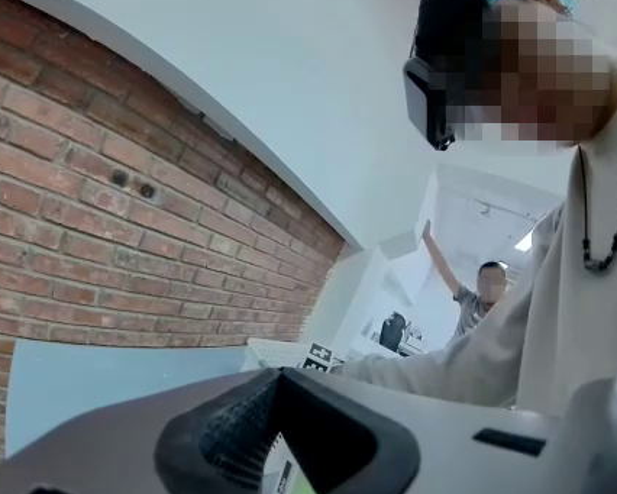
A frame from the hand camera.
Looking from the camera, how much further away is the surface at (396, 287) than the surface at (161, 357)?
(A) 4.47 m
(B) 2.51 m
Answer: B
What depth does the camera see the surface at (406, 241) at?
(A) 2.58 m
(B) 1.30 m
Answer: B
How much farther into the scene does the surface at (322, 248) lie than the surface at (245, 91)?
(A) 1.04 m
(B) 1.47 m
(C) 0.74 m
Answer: C
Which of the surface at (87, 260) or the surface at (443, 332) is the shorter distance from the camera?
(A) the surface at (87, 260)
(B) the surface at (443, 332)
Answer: A
